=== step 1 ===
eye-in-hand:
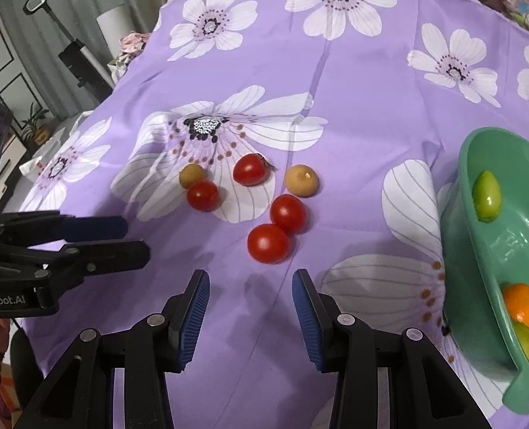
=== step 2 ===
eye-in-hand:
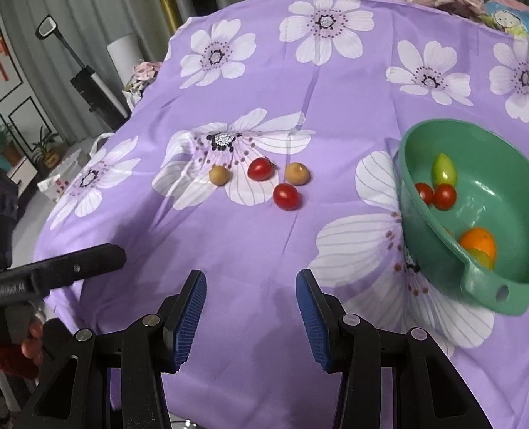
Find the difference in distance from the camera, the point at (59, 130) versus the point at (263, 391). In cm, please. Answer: 146.8
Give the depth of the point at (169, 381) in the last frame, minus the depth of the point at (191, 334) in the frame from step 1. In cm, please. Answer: 6.9
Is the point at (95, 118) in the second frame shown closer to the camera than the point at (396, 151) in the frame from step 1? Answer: Nope.
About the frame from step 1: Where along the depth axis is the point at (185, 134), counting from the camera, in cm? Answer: 24.1
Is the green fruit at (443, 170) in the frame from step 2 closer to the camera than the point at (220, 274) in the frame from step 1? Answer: Nope.
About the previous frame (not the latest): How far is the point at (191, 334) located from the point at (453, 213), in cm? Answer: 16.0
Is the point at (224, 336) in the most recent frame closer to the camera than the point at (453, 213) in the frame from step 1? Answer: Nope.
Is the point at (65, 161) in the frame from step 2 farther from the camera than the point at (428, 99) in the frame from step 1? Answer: Yep.
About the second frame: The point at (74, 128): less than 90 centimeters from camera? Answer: Nope.
